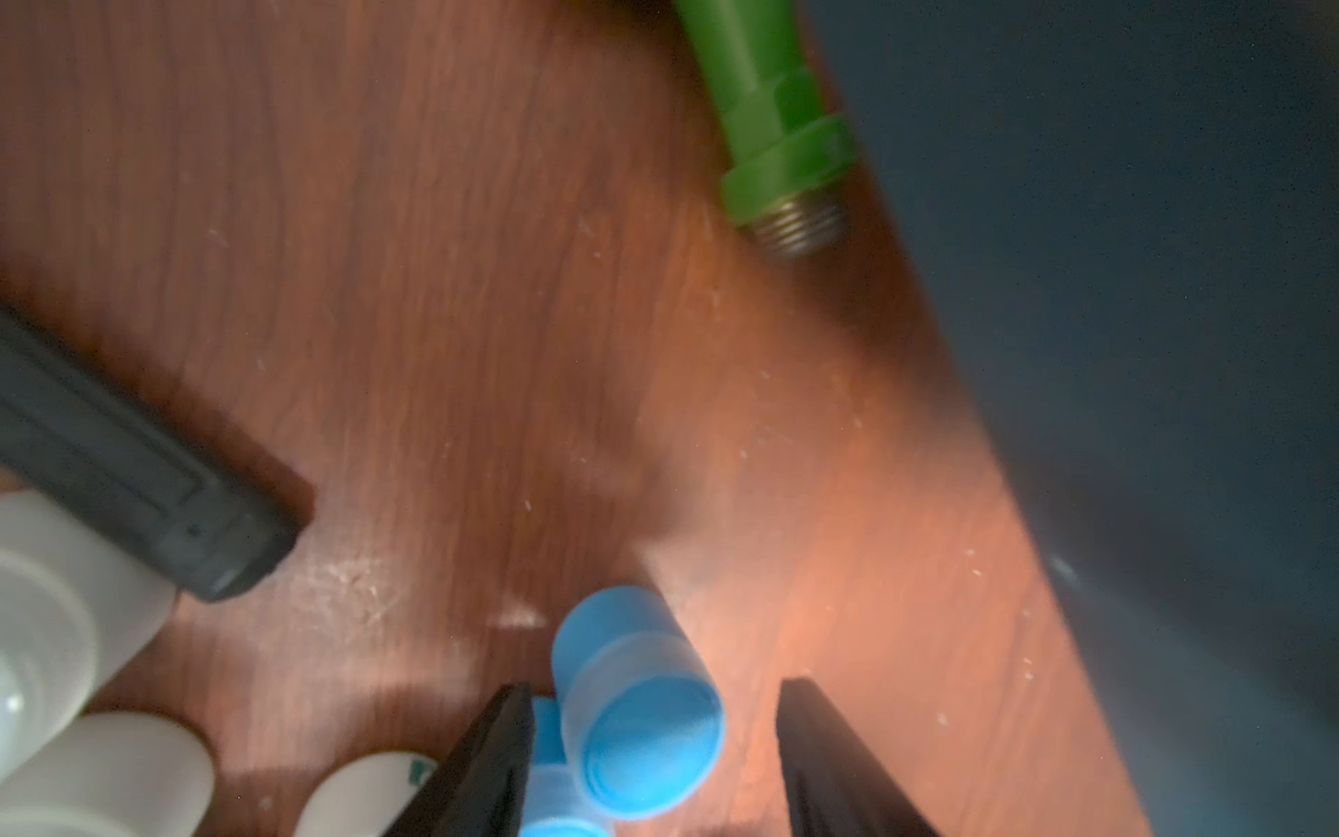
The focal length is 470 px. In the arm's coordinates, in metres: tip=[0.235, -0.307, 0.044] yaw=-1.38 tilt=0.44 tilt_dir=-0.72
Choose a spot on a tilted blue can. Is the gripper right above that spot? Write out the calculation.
Tilted blue can: pixel (637, 717)
Where the gripper would land: (659, 697)
Gap right in the image ≈ -0.005 m
Gap up in the image ≈ -0.002 m
Image right, in the arm's axes = (cos(yaw), sin(yaw)) = (cos(-1.38), sin(-1.38)) = (0.190, -0.982)
Image up, in the arm's axes = (-sin(yaw), cos(yaw)) = (0.982, 0.190)
Move = gap right × image right + gap up × image up = -0.005 × (0.190, -0.982) + (-0.002) × (0.982, 0.190) = (-0.003, 0.005) m
Goal = tip + move = (0.235, -0.307) + (-0.003, 0.005) = (0.232, -0.302) m
Distance to move = √((-0.003)² + 0.005²) = 0.006 m
Lined up (within 0.02 m)? 0.006 < 0.02, so yes
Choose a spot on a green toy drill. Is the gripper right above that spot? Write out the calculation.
Green toy drill: pixel (775, 131)
Where the gripper would land: (659, 697)
Gap right in the image ≈ 0.025 m
Gap up in the image ≈ 0.103 m
Image right, in the arm's axes = (cos(yaw), sin(yaw)) = (cos(-1.38), sin(-1.38)) = (0.190, -0.982)
Image up, in the arm's axes = (-sin(yaw), cos(yaw)) = (0.982, 0.190)
Move = gap right × image right + gap up × image up = 0.025 × (0.190, -0.982) + 0.103 × (0.982, 0.190) = (0.106, -0.005) m
Goal = tip + move = (0.235, -0.307) + (0.106, -0.005) = (0.341, -0.312) m
Distance to move = √(0.106² + (-0.005)²) = 0.106 m
Lined up (within 0.02 m)? 0.106 ≥ 0.02, so no
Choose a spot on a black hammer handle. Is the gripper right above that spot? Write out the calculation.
Black hammer handle: pixel (131, 478)
Where the gripper would land: (659, 697)
Gap right in the image ≈ -0.086 m
Gap up in the image ≈ 0.046 m
Image right, in the arm's axes = (cos(yaw), sin(yaw)) = (cos(-1.38), sin(-1.38)) = (0.190, -0.982)
Image up, in the arm's axes = (-sin(yaw), cos(yaw)) = (0.982, 0.190)
Move = gap right × image right + gap up × image up = -0.086 × (0.190, -0.982) + 0.046 × (0.982, 0.190) = (0.029, 0.093) m
Goal = tip + move = (0.235, -0.307) + (0.029, 0.093) = (0.264, -0.214) m
Distance to move = √(0.029² + 0.093²) = 0.097 m
Lined up (within 0.02 m)? 0.097 ≥ 0.02, so no
